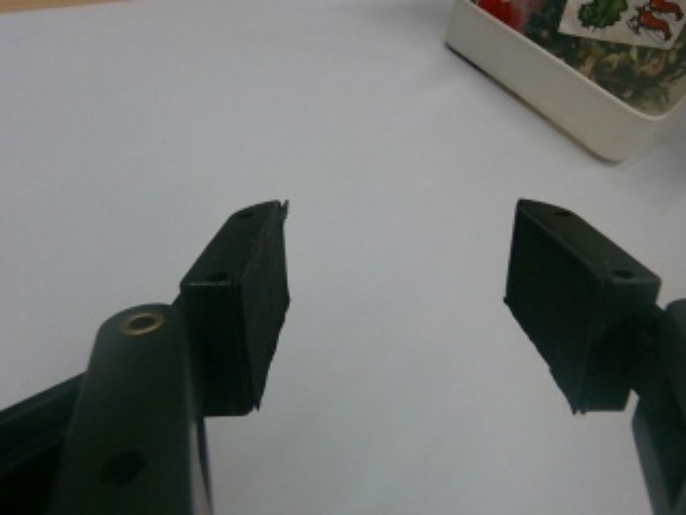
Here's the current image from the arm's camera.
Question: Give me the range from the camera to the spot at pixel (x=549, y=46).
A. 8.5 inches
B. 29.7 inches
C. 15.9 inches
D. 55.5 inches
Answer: C

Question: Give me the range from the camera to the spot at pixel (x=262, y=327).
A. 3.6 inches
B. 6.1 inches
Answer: A

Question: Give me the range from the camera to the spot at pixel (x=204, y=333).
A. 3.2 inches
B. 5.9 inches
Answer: A

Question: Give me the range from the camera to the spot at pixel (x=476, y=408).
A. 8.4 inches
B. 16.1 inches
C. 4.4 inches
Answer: A

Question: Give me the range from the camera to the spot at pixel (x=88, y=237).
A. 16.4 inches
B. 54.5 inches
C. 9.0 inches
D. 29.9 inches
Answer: C

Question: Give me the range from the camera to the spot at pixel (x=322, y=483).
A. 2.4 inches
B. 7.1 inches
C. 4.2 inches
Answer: B

